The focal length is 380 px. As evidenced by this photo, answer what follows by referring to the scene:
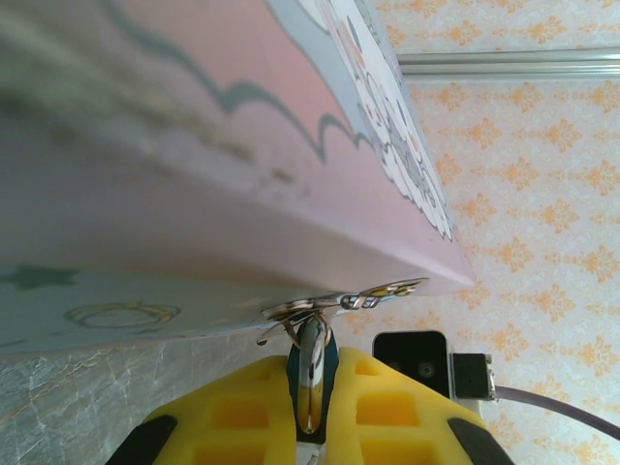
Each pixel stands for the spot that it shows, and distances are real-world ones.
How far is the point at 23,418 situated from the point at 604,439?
2.383 ft

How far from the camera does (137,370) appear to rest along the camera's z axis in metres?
0.188

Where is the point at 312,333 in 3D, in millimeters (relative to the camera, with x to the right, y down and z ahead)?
(1, 20, 76)

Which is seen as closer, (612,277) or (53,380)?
(53,380)

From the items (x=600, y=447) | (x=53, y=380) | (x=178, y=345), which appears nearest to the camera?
(x=53, y=380)

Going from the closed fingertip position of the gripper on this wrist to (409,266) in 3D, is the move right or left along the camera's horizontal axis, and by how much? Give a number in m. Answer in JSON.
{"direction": "right", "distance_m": 0.021}

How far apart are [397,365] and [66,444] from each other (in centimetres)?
15.8

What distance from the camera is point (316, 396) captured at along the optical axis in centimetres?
7.1

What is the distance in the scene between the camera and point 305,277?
0.218 feet

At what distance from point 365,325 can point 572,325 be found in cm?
32.3

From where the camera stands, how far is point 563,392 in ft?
1.903

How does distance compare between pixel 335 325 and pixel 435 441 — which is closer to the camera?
pixel 435 441

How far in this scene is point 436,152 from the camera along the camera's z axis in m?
0.700

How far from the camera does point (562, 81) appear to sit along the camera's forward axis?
662 millimetres

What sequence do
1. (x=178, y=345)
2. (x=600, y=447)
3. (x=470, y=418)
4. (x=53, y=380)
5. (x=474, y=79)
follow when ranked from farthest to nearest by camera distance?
(x=474, y=79) → (x=600, y=447) → (x=178, y=345) → (x=53, y=380) → (x=470, y=418)

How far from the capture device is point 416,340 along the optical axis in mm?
211

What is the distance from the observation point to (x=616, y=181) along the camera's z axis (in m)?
0.613

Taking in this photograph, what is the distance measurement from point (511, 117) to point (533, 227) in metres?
0.201

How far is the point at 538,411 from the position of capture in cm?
58.4

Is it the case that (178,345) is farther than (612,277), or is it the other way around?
(612,277)

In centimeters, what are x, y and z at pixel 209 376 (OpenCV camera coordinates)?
(-6.5, 9.8, 25.9)

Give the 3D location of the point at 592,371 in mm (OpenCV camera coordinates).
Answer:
(438, 211, 575)

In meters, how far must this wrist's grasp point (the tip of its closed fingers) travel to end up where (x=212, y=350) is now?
0.184

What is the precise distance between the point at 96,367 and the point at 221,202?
159 mm

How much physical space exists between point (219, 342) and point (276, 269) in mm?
227

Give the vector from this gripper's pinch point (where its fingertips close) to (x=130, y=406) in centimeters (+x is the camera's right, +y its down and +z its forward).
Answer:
(-8.7, 5.1, 9.3)

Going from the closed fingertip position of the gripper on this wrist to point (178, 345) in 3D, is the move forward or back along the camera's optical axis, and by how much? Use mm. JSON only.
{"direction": "forward", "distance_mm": 126}
